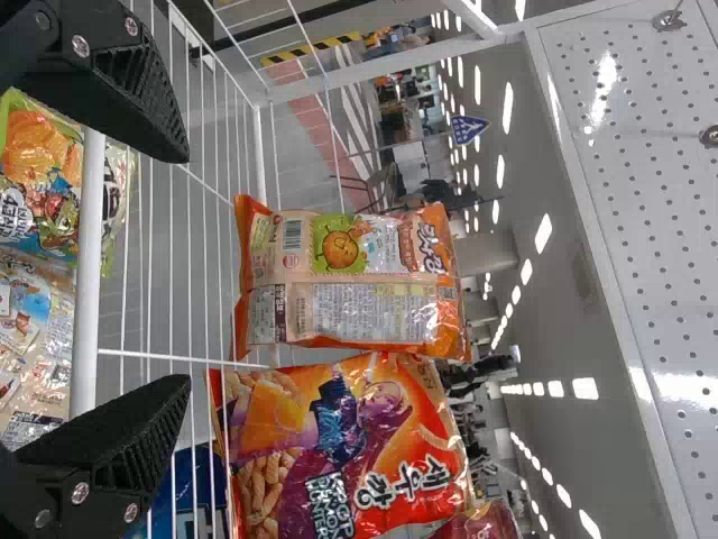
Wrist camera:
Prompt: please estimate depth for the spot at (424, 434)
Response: 15.6 in

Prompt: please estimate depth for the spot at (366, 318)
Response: 15.7 in

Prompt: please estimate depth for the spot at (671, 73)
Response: 18.2 in

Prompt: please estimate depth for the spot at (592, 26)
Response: 19.4 in

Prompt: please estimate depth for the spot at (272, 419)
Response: 14.5 in

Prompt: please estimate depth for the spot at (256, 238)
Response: 16.3 in

